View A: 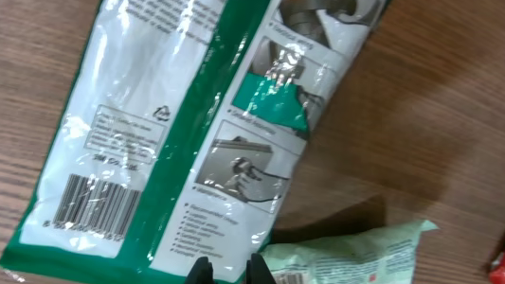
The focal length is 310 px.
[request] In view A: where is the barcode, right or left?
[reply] left
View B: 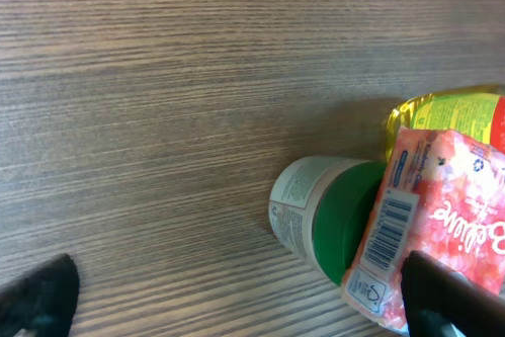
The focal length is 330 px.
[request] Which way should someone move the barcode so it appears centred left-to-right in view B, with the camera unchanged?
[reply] left
